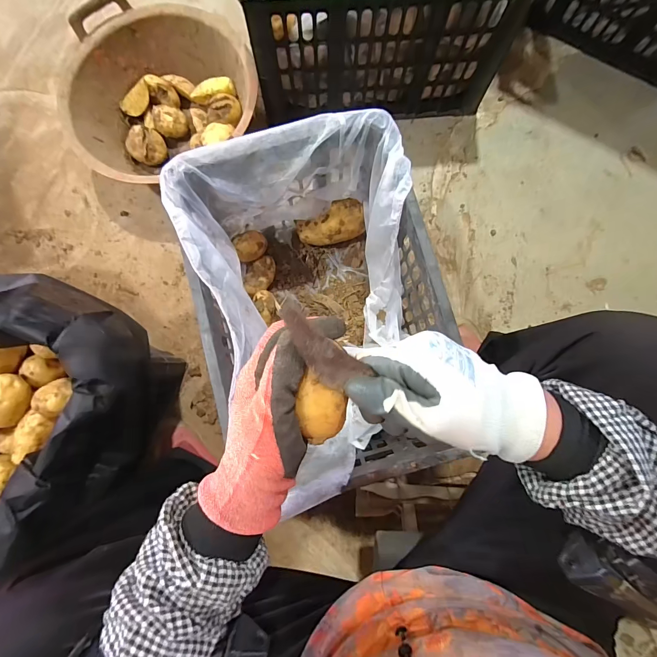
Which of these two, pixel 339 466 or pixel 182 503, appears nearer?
pixel 182 503

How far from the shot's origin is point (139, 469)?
1.939 feet

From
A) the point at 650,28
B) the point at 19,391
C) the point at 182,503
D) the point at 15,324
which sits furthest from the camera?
the point at 650,28

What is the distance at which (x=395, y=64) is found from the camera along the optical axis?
65.8cm

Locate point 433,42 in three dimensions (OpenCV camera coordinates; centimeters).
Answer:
(19.1, -52.2, 61.5)

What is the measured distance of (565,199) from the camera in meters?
0.76

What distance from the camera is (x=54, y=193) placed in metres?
0.78

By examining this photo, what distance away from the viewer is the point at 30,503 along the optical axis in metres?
0.42

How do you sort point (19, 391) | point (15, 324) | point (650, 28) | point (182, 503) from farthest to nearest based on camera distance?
point (650, 28)
point (19, 391)
point (15, 324)
point (182, 503)

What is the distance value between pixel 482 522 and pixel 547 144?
820 millimetres

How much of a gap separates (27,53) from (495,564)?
1.38 meters

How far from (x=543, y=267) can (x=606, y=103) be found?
40.3cm

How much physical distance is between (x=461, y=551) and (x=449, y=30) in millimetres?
808

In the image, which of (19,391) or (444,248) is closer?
(19,391)

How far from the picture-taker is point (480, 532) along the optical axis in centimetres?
36.3

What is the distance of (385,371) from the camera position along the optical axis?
0.23 meters

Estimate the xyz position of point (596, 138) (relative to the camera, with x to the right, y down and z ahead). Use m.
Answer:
(0.610, -0.433, 0.767)

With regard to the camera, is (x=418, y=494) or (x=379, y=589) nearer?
(x=379, y=589)

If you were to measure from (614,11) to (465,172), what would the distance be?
425mm

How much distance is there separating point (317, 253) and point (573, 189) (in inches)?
23.45

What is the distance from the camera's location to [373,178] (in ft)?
1.75

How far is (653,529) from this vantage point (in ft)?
0.70

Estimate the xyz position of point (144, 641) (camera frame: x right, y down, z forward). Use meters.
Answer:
(-0.115, 0.196, 0.211)
